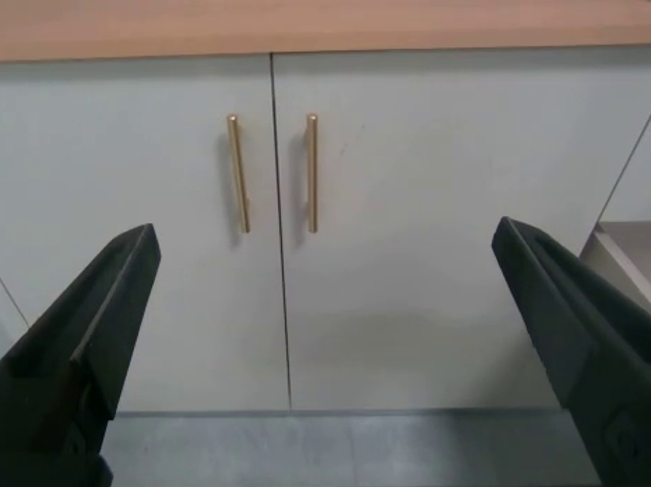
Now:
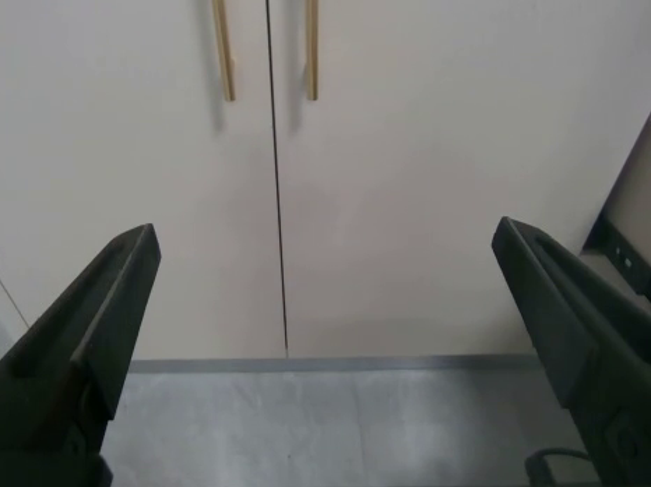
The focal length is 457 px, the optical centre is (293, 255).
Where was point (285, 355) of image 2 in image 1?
[288, 406]
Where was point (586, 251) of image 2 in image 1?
hidden
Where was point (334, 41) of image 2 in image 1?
[331, 186]
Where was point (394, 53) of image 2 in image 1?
[380, 194]
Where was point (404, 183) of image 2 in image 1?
[390, 282]
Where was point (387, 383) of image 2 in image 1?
[378, 427]
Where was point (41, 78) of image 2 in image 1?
[90, 210]
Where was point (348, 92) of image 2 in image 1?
[342, 220]
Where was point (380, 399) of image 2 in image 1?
[372, 442]
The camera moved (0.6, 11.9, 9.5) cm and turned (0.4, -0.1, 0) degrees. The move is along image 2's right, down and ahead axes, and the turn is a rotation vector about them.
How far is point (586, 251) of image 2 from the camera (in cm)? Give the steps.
In image 1: hidden, so can't triangulate
Depth ~ 58.6 cm
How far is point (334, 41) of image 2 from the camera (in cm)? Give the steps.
In image 1: (331, 186)
Lens distortion: small
Without the rotation = (331, 186) rotated by (-0.4, 0.1, 0) degrees = (332, 189)
Shift in y = 189 - 41 = 148 px
Pixels from centre = 189 - 255 = -66 px
Depth = (focal length * move down - pixels from centre * move ahead) / shift = (457 * 11.9 - (-66) * 9.5) / 148 = (5438.3 - (-627)) / 148 = 6065.3 / 148 = 41.0 cm
